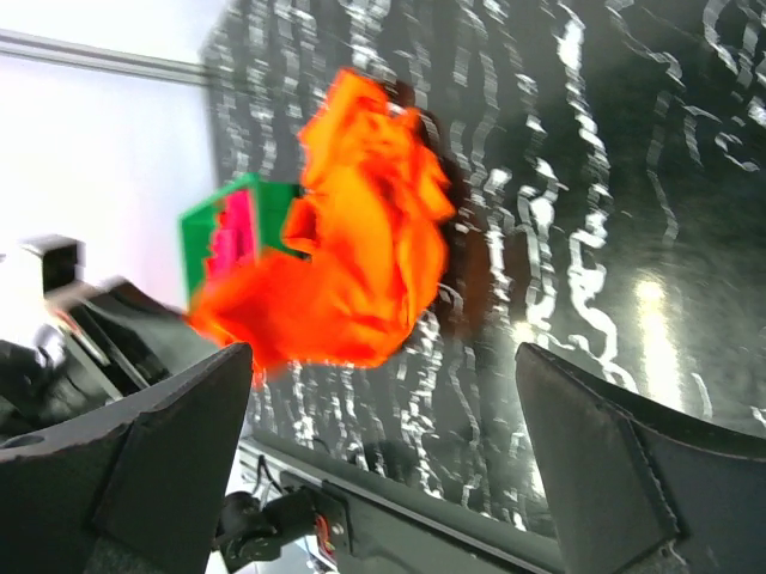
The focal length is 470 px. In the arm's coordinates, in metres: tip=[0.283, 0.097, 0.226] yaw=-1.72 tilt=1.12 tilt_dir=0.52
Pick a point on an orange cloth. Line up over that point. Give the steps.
Orange cloth: at (341, 305)
Going straight down, the gripper lands at: (667, 303)
Gap right in the picture ≈ -0.228 m
Gap up in the picture ≈ -0.013 m
Picture right, in the arm's axes = (cos(yaw), sin(yaw)) = (cos(-1.72), sin(-1.72)) = (-0.149, -0.989)
Picture up, in the arm's axes = (-sin(yaw), cos(yaw)) = (0.989, -0.149)
Move = gap right × picture right + gap up × picture up = -0.228 × (-0.149, -0.989) + (-0.013) × (0.989, -0.149) = (0.021, 0.227) m
Goal = tip + move = (0.283, 0.097) + (0.021, 0.227) = (0.304, 0.324) m
Distance to move = √(0.021² + 0.227²) = 0.228 m
Lined up before moving (within 0.02 m)? 0.228 ≥ 0.02, so no
